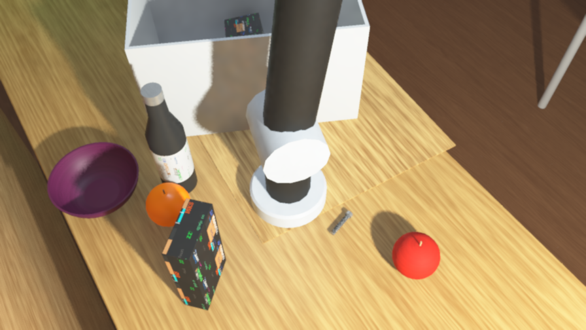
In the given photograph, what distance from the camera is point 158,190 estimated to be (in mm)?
861

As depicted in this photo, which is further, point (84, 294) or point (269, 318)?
point (84, 294)

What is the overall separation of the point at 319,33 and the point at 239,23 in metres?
0.508

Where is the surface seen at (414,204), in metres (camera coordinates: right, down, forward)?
(0.206, 0.067, 0.918)

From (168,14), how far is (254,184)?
1.396 ft

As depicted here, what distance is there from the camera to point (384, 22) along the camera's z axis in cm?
214.5

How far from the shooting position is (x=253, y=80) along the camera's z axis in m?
0.912

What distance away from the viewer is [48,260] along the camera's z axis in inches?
38.85

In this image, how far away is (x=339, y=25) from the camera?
1078mm

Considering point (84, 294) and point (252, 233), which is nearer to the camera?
point (252, 233)

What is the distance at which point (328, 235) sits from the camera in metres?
0.885

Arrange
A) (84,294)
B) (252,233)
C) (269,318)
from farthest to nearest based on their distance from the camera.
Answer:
(84,294), (252,233), (269,318)

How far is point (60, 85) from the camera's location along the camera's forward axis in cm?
108.8

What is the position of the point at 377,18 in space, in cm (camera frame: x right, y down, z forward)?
(33.9, -58.7, 216.2)

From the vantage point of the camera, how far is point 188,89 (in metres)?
0.908

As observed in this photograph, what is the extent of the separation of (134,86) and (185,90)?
0.741ft

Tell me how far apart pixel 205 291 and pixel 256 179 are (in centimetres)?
21.4

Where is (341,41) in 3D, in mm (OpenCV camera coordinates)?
(78, -198, 867)

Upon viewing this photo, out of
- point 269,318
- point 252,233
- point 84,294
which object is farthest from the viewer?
point 84,294

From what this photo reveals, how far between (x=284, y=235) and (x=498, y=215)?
0.360m

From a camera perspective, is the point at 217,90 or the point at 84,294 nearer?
the point at 217,90

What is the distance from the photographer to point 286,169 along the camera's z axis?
76.8cm

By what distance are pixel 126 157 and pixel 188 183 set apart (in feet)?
0.398
